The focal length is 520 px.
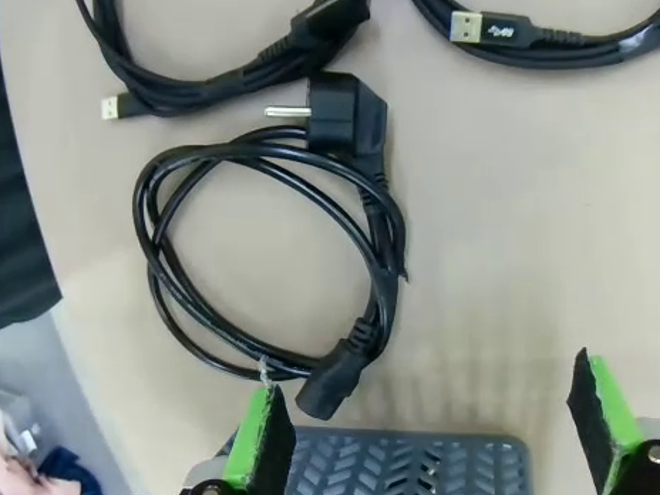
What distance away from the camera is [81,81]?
278 millimetres

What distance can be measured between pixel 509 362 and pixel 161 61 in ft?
0.824

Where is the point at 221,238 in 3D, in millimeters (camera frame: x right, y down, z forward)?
(-62, -5, 288)

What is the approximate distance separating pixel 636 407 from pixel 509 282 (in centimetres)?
11.5

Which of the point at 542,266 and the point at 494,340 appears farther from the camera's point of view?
the point at 494,340

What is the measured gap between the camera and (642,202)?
0.709ft

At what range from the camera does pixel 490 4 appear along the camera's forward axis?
0.674ft

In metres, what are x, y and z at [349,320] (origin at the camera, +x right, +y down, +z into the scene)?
(0.011, 0.041, 0.284)

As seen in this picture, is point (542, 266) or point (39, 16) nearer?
point (542, 266)

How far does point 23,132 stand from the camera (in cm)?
30.4

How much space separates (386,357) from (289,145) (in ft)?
0.434

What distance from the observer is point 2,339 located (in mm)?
1874

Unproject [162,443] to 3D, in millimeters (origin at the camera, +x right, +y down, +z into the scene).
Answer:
(-133, 153, 373)

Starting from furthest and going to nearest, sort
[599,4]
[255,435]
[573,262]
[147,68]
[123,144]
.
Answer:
[123,144] > [147,68] > [573,262] > [599,4] > [255,435]

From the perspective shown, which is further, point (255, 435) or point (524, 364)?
point (524, 364)

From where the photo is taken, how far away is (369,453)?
290 millimetres

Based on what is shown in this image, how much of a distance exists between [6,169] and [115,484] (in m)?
2.166

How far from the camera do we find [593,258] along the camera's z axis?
23.3 cm

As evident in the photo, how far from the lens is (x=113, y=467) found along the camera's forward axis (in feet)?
6.476

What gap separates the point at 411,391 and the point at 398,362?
2.2 centimetres

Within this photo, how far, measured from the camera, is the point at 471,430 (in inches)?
11.40

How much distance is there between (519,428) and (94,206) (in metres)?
0.297

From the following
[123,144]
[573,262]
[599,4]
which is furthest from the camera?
[123,144]
